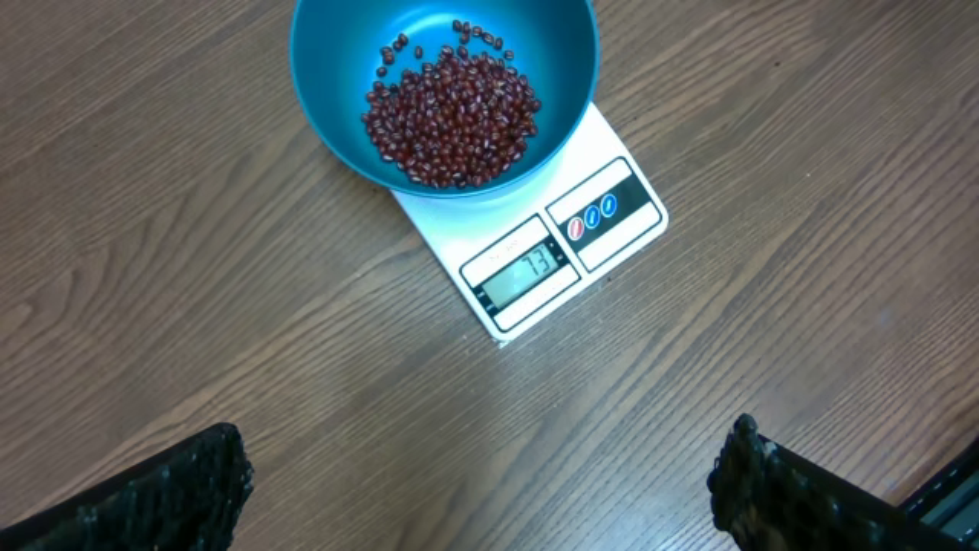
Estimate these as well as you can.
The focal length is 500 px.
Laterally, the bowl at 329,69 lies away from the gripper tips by 9.8 cm left.
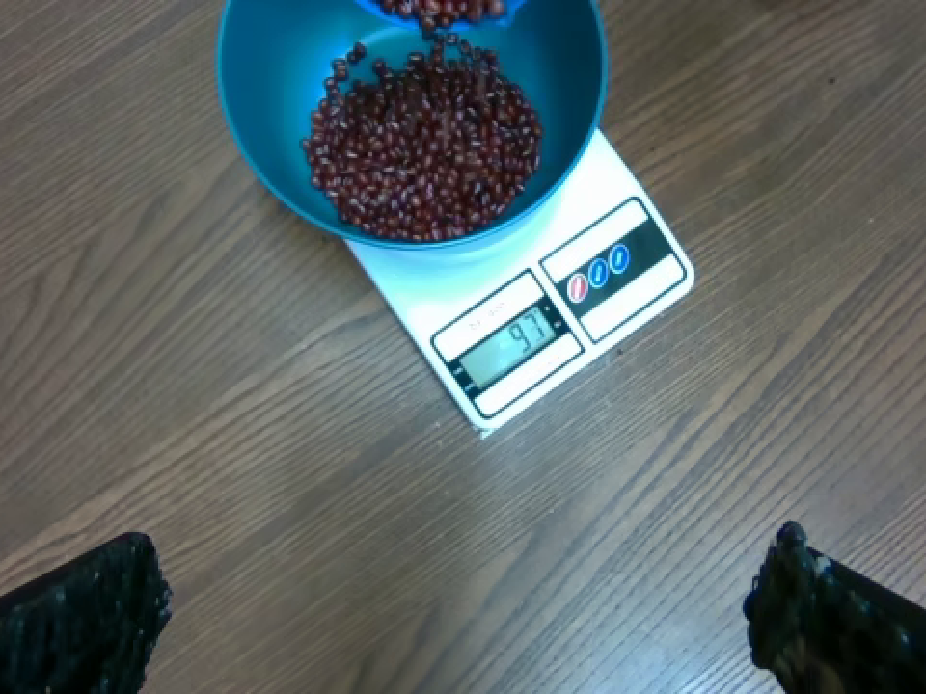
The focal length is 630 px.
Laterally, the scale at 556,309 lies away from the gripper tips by 4.7 cm right.
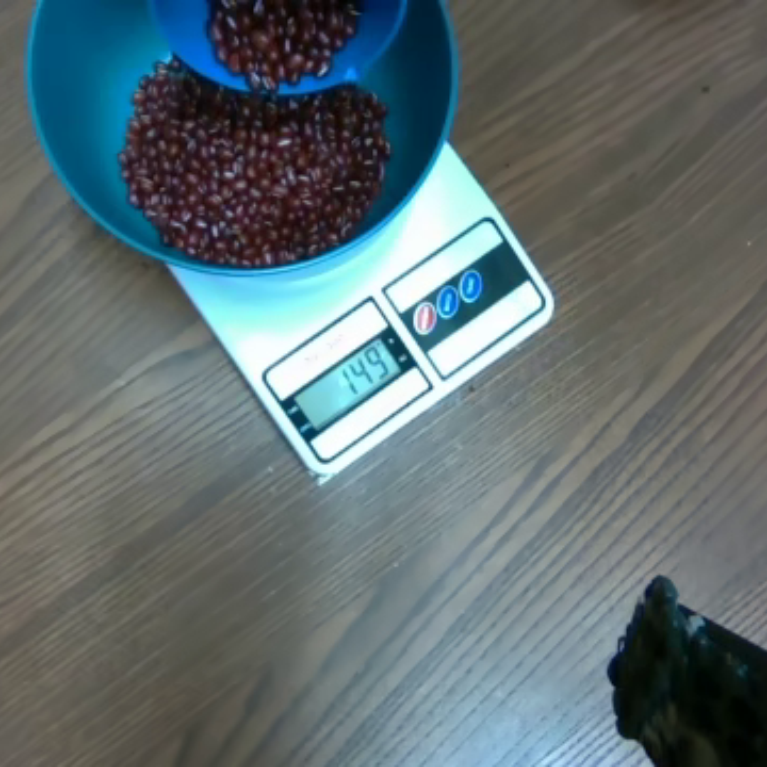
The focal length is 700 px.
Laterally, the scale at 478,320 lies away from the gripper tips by 8.6 cm right.
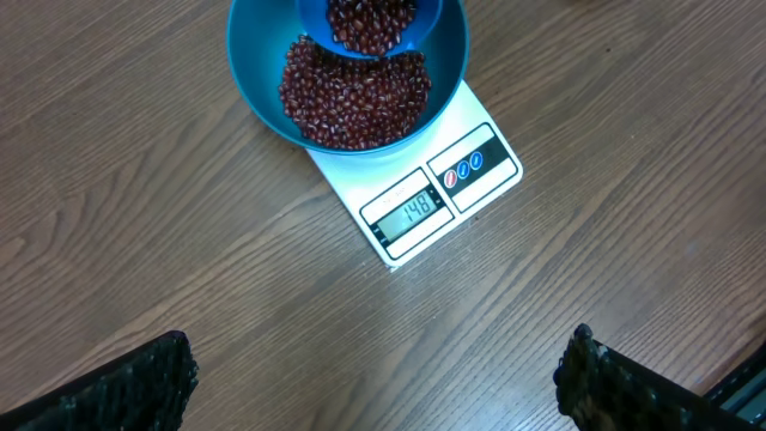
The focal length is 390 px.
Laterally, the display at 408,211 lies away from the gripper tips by 2.1 cm right.
